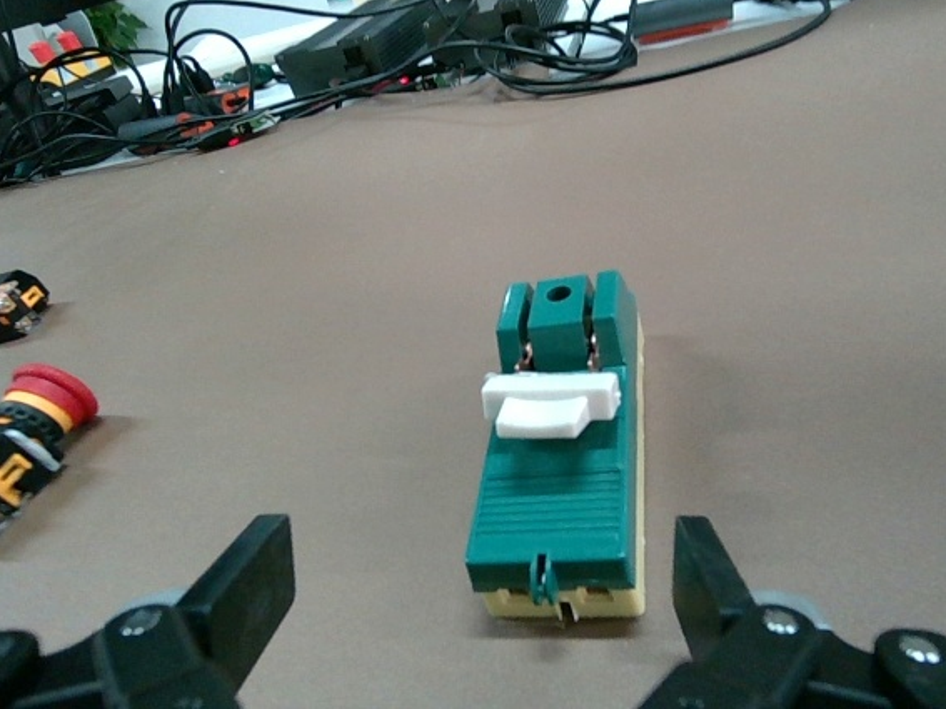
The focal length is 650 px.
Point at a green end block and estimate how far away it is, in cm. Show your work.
Position in the image: (559, 317)
Edge pixels: (529, 323), (589, 323)
Apparent size = 589 - 529 = 60 px
Real size ~ 2.0 cm
Distance from the camera = focal length * real size / apparent size = 650 * 2.0 / 60 = 21.7 cm
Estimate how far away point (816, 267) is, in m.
0.27
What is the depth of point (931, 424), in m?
0.20
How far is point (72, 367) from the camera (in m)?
0.37
